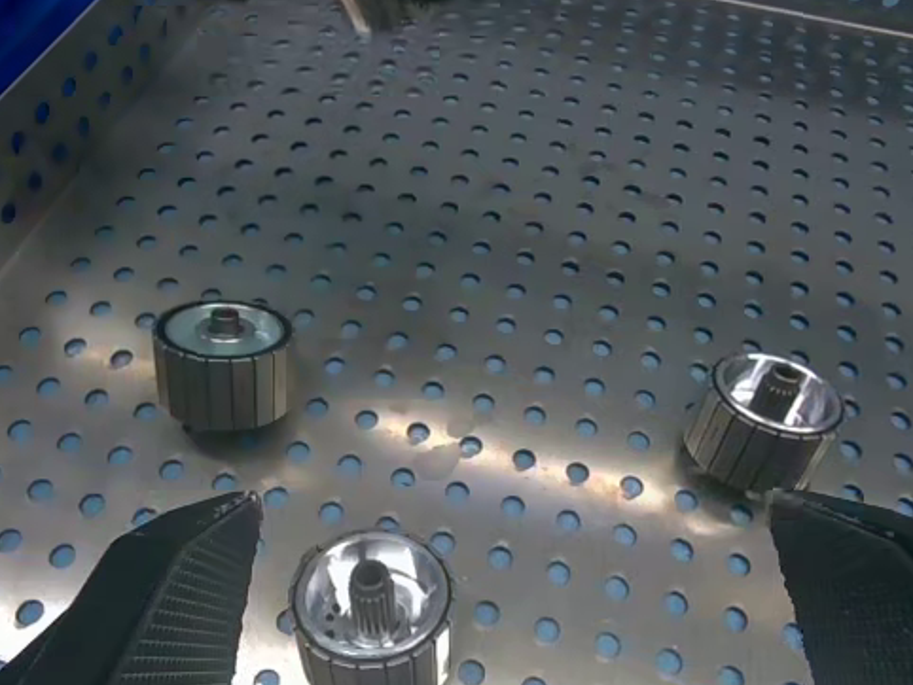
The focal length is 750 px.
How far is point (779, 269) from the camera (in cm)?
29.1
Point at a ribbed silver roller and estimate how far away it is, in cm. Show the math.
Location: (222, 352)
Endpoints: (156, 366), (288, 366)
Size in pixels = 288 − 156 = 132 px
Physical size ≈ 3.7 cm
Depth = focal length × physical size / size in pixels = 750 × 3.7 / 132 = 21.0 cm
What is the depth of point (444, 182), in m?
0.305
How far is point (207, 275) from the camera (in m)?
0.267
